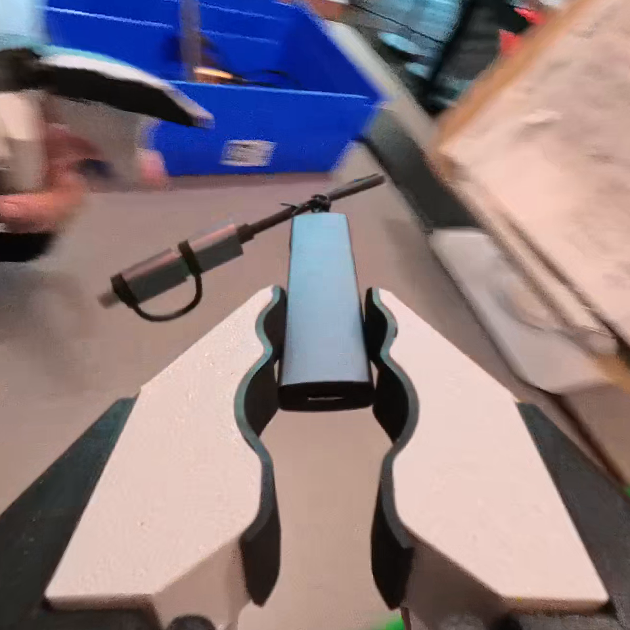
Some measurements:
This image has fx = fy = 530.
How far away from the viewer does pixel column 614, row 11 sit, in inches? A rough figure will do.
roughly 18 in
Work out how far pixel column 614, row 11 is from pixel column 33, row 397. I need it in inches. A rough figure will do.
roughly 22 in
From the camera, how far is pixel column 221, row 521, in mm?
roughly 70 mm
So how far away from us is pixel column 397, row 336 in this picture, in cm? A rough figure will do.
roughly 11 cm
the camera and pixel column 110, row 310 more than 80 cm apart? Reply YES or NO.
NO
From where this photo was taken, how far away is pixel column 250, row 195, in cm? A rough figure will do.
roughly 56 cm
